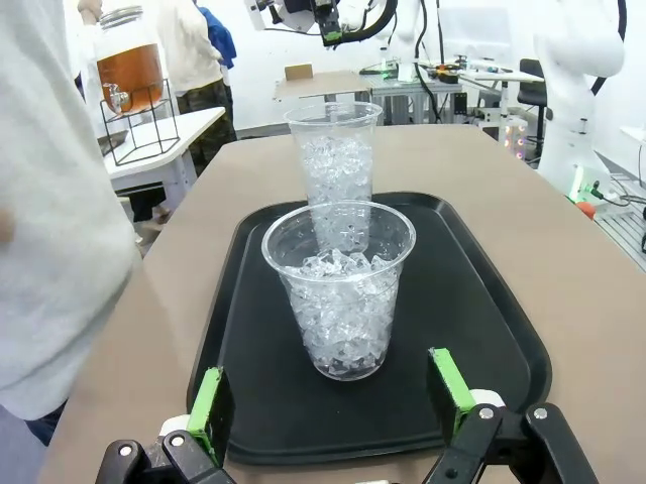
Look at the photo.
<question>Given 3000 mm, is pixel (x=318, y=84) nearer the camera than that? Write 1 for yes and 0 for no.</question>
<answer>1</answer>
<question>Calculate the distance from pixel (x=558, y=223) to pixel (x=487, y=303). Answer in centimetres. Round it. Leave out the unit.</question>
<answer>20</answer>
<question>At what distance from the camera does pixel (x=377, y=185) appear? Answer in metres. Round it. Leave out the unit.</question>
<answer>0.53</answer>
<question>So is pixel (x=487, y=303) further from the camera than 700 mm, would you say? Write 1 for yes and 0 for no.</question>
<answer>0</answer>
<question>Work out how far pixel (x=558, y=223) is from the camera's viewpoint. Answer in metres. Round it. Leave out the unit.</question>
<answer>0.41</answer>
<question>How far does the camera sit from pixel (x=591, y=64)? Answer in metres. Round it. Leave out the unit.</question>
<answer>0.47</answer>
